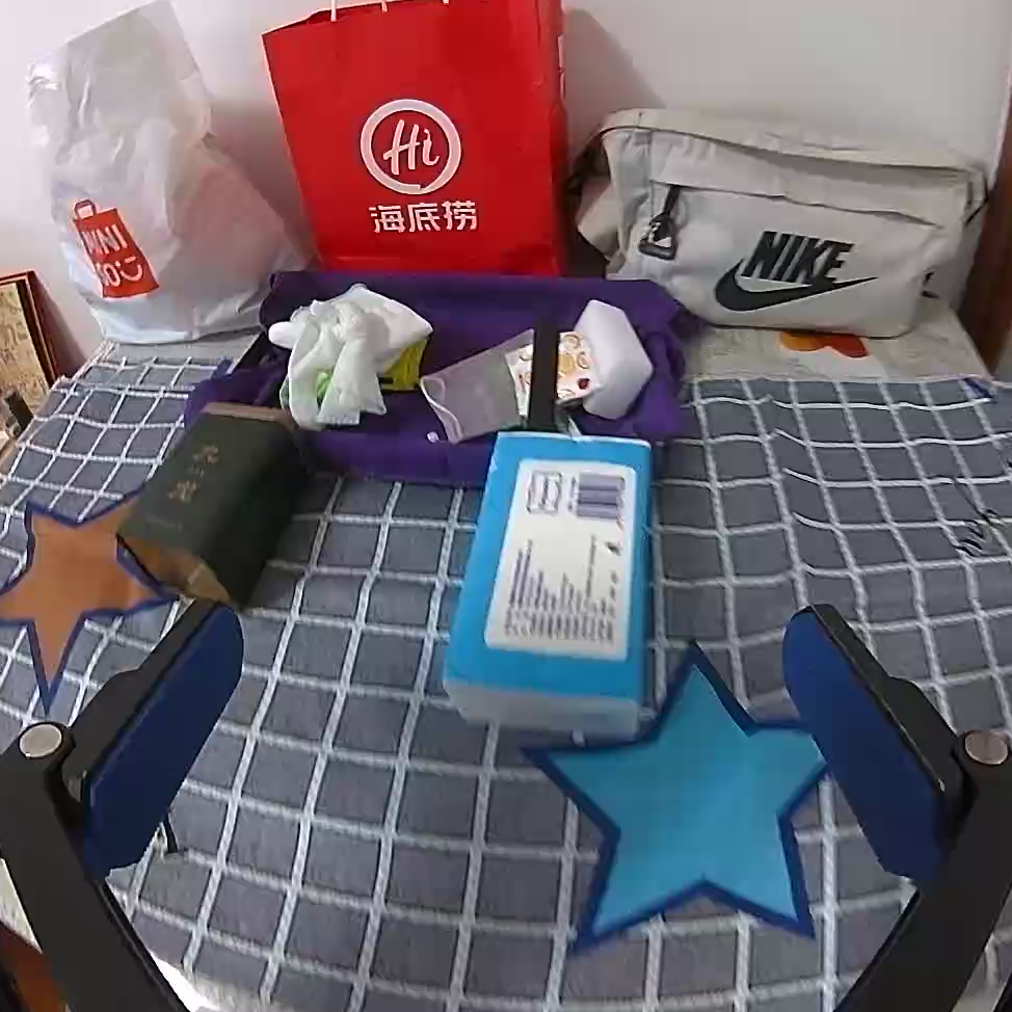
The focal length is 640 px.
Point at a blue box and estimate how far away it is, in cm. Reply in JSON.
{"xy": [554, 600], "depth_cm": 29.2}
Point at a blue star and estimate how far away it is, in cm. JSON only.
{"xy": [693, 806], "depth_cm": 25.7}
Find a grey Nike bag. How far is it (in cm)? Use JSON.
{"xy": [762, 224], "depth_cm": 47.1}
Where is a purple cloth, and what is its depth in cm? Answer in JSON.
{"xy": [474, 314], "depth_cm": 55.7}
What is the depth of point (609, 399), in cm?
43.8
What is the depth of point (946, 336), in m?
0.521
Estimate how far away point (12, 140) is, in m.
0.604
